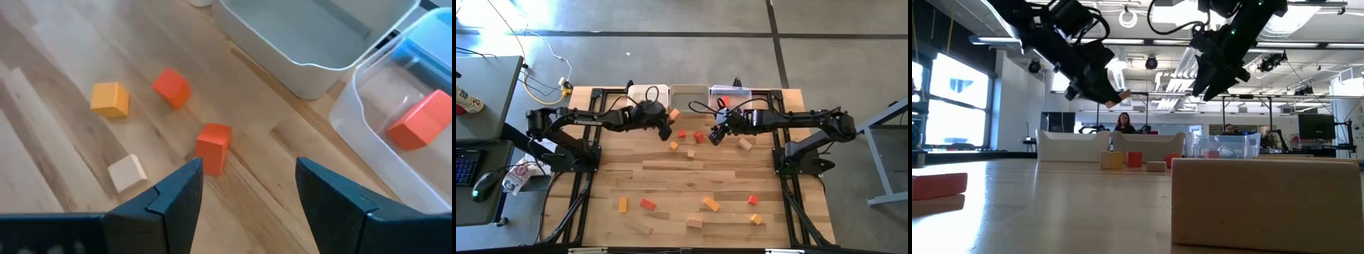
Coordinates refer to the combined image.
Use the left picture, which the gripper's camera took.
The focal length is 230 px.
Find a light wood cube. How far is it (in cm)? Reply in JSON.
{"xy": [127, 173], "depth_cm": 24.3}
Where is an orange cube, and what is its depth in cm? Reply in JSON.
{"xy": [109, 98], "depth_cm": 25.2}
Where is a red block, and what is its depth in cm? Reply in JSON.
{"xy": [423, 120], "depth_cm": 22.6}
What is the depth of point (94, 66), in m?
0.30
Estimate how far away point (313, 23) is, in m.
0.30
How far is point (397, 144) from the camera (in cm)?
25.0
